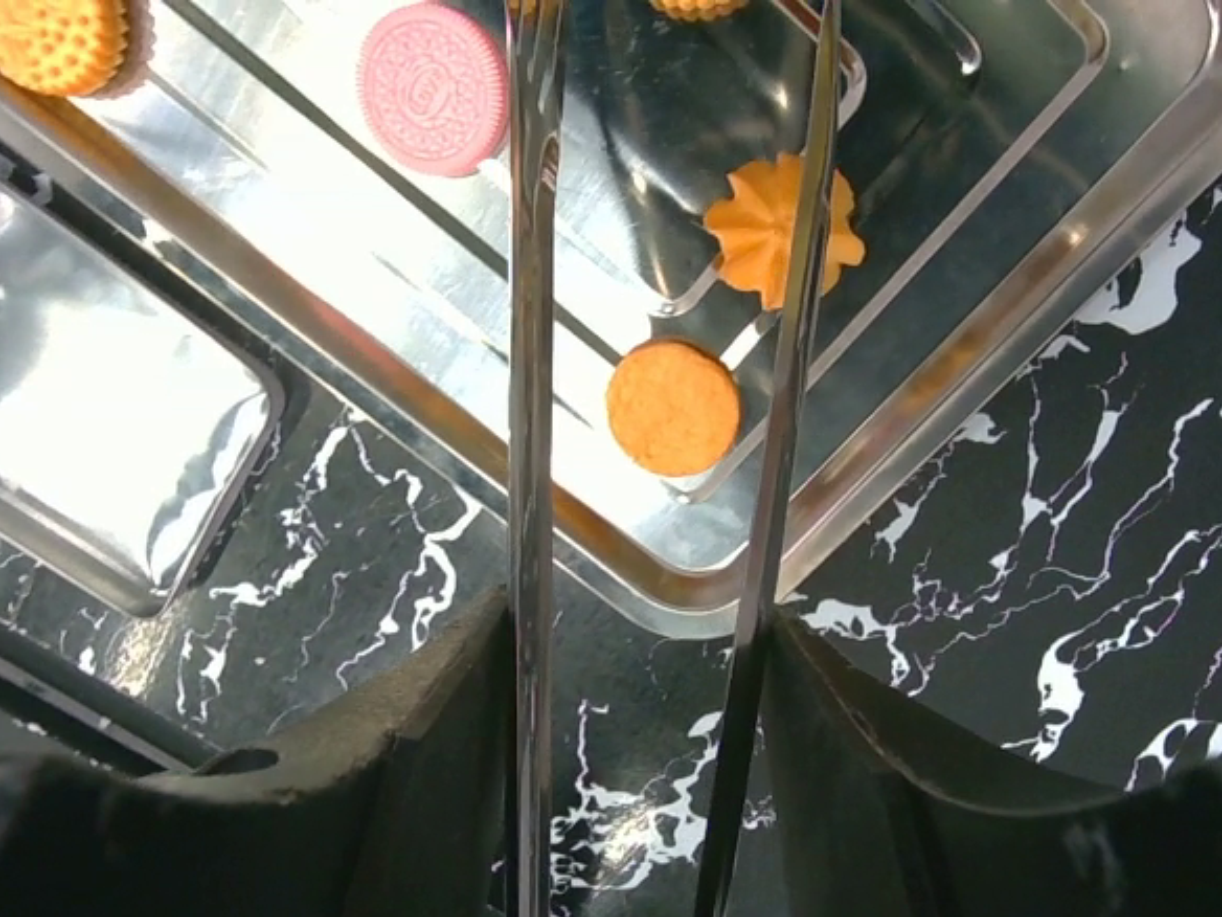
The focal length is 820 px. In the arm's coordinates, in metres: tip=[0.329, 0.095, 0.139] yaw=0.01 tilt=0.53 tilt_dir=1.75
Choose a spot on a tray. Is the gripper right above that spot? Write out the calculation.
Tray: at (122, 428)
Going straight down, the gripper lands at: (680, 443)
Offset right in the picture ~ -0.199 m
Offset up in the picture ~ 0.000 m
Picture right, in the arm's axes = (cos(yaw), sin(yaw)) = (cos(0.01), sin(0.01)) = (1.000, 0.010)
Picture up, in the arm's axes = (-sin(yaw), cos(yaw)) = (-0.010, 1.000)
Move = offset right * picture right + offset up * picture up = -0.199 * (1.000, 0.010) + 0.000 * (-0.010, 1.000) = (-0.199, -0.002) m
New position = tip + move = (0.329, 0.095) + (-0.199, -0.002) = (0.130, 0.093) m
Length of the move = sqrt((-0.199)**2 + (-0.002)**2) = 0.199 m
Lined up (within 0.02 m)? 0.199 >= 0.02, so no
